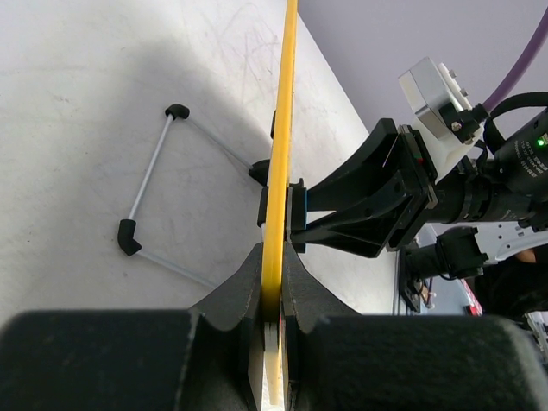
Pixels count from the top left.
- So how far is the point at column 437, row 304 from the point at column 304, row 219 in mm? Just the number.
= 584
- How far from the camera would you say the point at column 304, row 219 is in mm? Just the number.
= 299
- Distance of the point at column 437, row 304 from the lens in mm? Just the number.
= 733
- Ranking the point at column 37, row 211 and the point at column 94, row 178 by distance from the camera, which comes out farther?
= point at column 94, row 178
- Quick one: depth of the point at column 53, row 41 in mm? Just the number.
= 253
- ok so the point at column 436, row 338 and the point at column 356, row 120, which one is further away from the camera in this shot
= point at column 356, row 120
